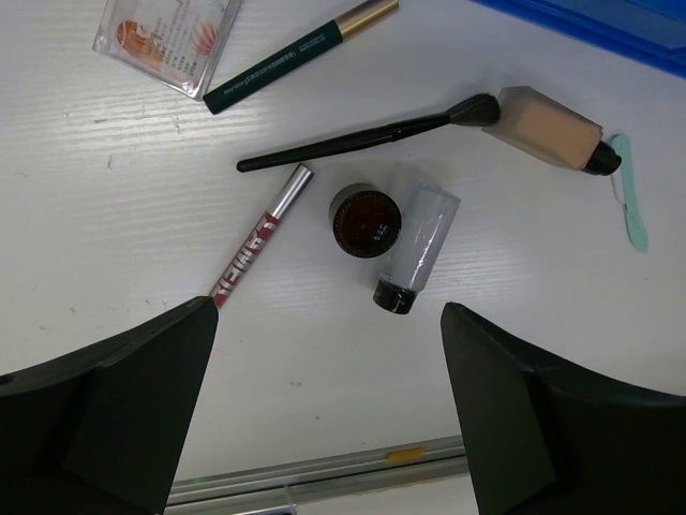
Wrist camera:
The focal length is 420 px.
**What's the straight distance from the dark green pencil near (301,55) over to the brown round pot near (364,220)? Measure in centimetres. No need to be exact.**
11 cm

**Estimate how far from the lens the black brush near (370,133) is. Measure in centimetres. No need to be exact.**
28 cm

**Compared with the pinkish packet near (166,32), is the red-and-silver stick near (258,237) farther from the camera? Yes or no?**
yes

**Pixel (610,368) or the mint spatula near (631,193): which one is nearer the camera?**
the mint spatula near (631,193)

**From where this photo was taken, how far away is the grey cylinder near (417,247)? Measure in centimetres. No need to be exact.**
28 cm

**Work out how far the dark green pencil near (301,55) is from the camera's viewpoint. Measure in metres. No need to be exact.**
0.25 m

